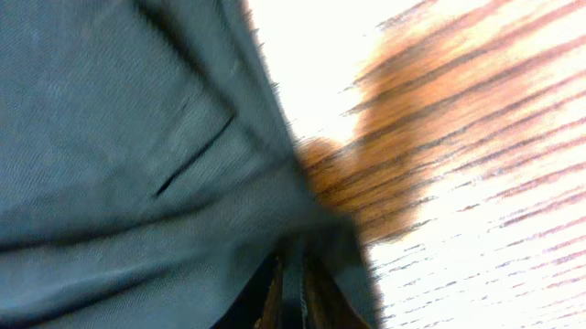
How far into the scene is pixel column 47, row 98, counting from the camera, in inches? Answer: About 4.2 in.
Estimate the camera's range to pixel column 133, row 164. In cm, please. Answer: 10.7 cm, roughly.
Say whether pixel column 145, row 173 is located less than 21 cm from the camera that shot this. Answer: Yes.
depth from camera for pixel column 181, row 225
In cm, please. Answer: The depth is 11.0 cm.
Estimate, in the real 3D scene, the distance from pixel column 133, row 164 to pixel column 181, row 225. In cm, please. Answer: About 2.8 cm, straight-line.
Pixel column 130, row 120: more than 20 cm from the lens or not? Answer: No.
